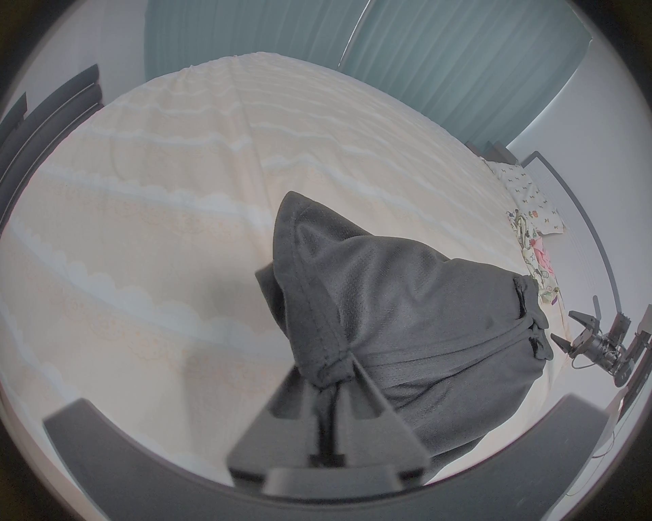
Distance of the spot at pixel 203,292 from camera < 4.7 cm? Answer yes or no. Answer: No
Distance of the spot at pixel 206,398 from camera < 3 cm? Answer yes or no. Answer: No
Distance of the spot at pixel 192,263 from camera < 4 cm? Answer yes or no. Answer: No
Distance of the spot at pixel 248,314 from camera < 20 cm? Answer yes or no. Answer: Yes
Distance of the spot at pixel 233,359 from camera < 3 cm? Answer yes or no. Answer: No
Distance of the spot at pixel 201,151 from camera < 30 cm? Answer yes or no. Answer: Yes
